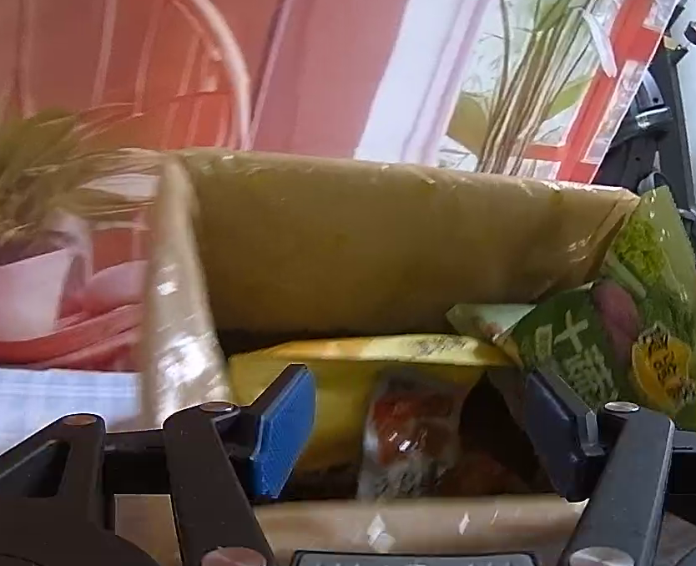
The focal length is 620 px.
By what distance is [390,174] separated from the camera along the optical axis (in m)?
0.329

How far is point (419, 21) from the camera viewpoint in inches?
18.75

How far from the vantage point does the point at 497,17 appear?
0.512m

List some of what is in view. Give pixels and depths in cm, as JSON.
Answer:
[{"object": "open box", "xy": [395, 235], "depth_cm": 34.5}, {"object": "yellow snack bag", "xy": [370, 375], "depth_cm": 29.7}, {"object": "green snack bag", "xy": [654, 319], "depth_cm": 26.6}]

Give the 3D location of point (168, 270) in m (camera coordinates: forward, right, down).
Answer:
(0.234, -0.069, -0.004)

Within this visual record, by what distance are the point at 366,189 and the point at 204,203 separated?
85mm

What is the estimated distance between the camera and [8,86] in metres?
0.346

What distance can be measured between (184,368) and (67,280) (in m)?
0.324

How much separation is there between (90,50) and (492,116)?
1.284ft

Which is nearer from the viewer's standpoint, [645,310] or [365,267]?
[645,310]

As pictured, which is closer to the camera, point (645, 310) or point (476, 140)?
point (645, 310)

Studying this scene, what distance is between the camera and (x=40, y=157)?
0.392m

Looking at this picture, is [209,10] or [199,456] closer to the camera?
[199,456]

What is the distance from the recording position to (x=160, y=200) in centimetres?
26.8

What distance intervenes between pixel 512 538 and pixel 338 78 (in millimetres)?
393

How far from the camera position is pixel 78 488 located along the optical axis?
77mm

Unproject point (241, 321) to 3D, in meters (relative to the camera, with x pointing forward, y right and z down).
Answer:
(0.355, -0.061, 0.023)

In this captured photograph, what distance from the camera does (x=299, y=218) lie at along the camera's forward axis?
0.327m
